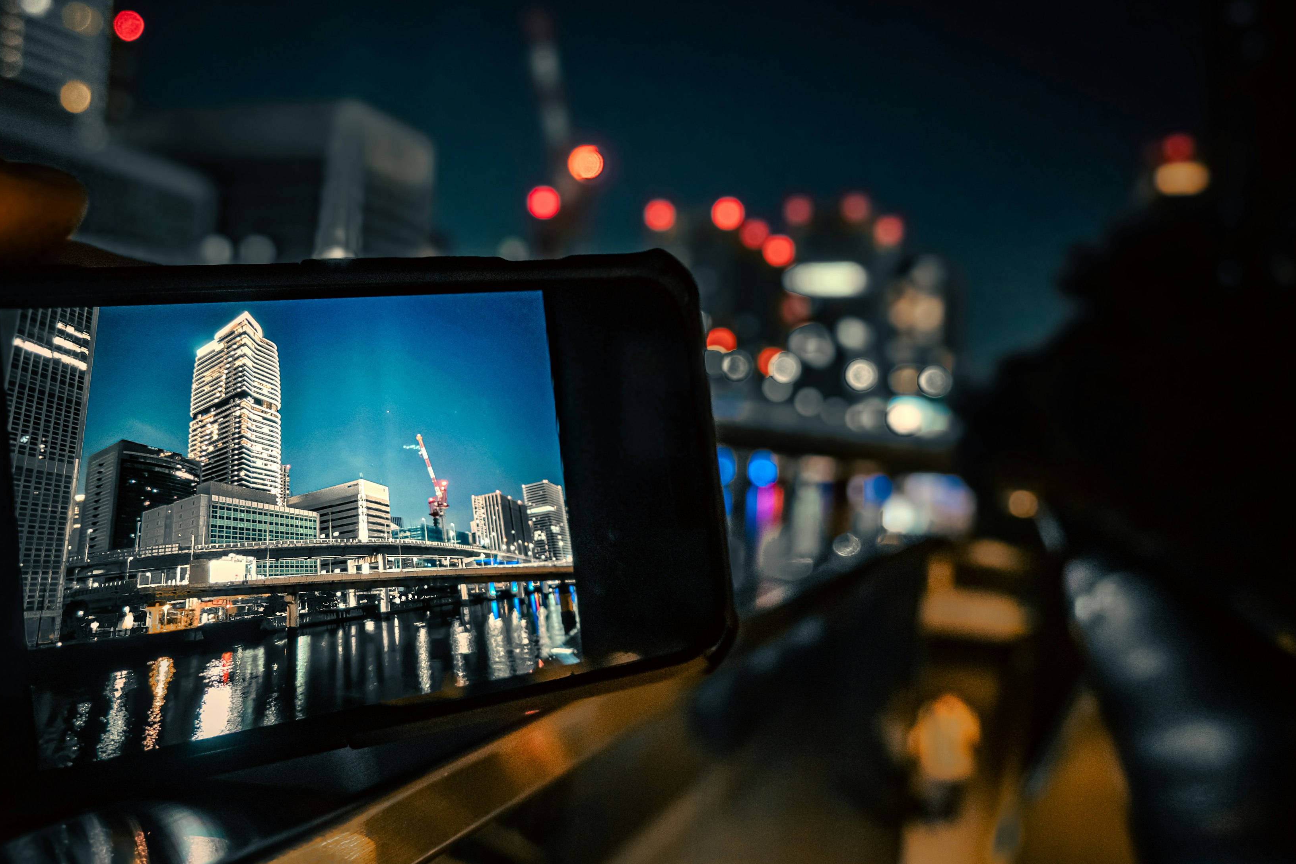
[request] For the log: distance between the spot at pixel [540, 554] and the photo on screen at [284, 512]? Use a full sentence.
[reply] Going straight from the spot at pixel [540, 554] to the photo on screen at [284, 512] covers 0.047 m.
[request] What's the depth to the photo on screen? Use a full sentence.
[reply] The photo places the photo on screen at a depth of 0.126 m.
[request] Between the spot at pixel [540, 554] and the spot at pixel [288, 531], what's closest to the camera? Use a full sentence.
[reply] Checking the spot at pixel [540, 554] against the spot at pixel [288, 531], the one with less depth is the spot at pixel [288, 531].
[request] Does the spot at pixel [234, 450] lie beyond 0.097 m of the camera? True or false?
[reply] True
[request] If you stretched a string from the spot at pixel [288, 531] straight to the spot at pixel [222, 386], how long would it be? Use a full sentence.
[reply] The real-world distance between the spot at pixel [288, 531] and the spot at pixel [222, 386] is approximately 0.024 m.
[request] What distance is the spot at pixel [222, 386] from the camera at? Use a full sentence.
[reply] Looking through the camera, the spot at pixel [222, 386] is about 0.129 m away.
